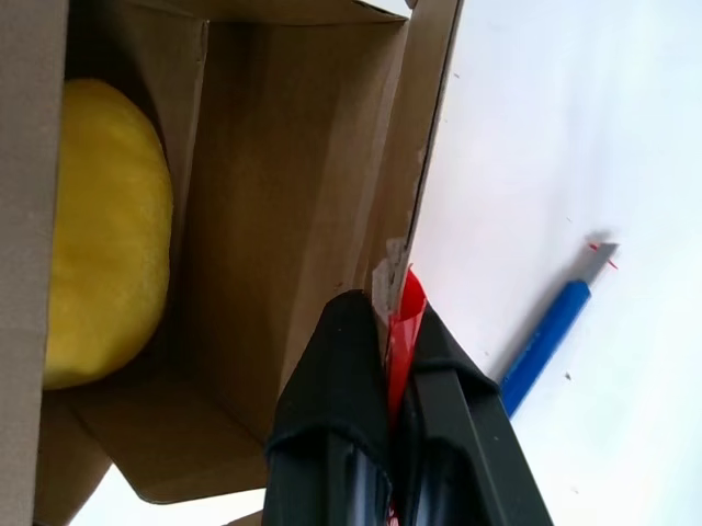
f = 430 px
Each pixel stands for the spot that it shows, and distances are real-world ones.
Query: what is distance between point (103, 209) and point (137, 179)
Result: 12mm
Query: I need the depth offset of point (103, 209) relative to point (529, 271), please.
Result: -110mm
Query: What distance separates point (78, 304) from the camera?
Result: 108mm
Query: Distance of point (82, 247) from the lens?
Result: 107mm
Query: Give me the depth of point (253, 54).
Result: 137mm
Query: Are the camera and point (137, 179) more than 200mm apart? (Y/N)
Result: N
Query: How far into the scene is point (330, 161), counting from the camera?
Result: 119mm
